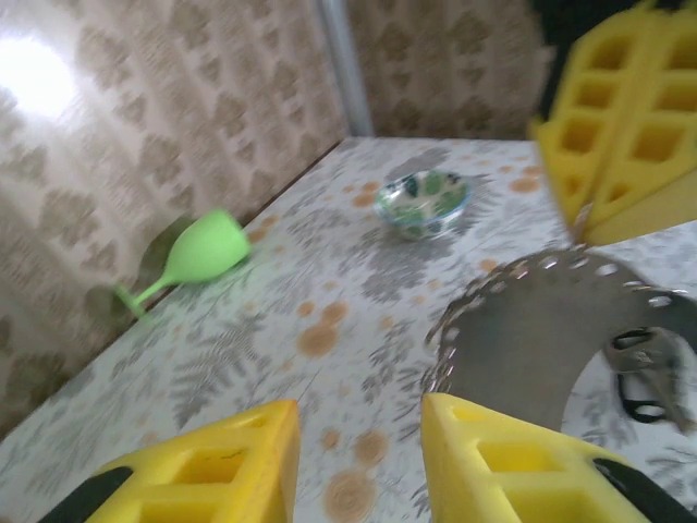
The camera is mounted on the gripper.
nearest pick (the spot at pixel 266,506, the spot at pixel 344,265) - the spot at pixel 266,506
front-most of the spot at pixel 389,272, the spot at pixel 626,474 - the spot at pixel 626,474
the spot at pixel 552,133 observed depth - 13.0 centimeters
